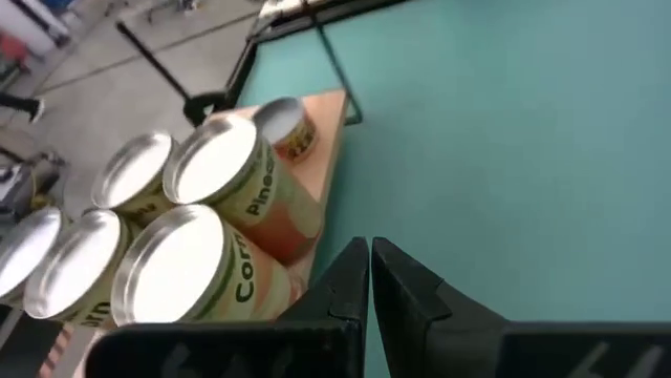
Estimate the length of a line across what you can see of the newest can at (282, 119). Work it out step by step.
Actual size ≈ 6.4 cm
Opposite edges: (270, 101), (307, 155)
Apparent size = sqrt((307 - 270)^2 + (155 - 101)^2) = 65 px
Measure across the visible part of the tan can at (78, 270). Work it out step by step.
Actual size ≈ 6.9 cm
Opposite edges: (65, 321), (95, 210)
Apparent size = sqrt((95 - 65)^2 + (321 - 210)^2) = 115 px
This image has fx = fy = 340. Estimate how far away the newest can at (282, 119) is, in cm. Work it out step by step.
Distance from the camera = focal length * actual size / apparent size = 340 * 6.4 / 65 = 33.5 cm
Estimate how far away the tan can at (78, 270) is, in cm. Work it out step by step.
Distance from the camera = focal length * actual size / apparent size = 340 * 6.9 / 115 = 20.4 cm
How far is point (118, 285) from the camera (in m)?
0.173
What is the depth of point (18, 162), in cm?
277.2
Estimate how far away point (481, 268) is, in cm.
24.7
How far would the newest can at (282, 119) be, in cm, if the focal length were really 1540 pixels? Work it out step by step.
Distance from the camera = focal length * actual size / apparent size = 1540 * 6.4 / 65 = 151.6 cm
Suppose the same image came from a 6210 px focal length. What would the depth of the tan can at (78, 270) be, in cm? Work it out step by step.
Distance from the camera = focal length * actual size / apparent size = 6210 * 6.9 / 115 = 372.6 cm
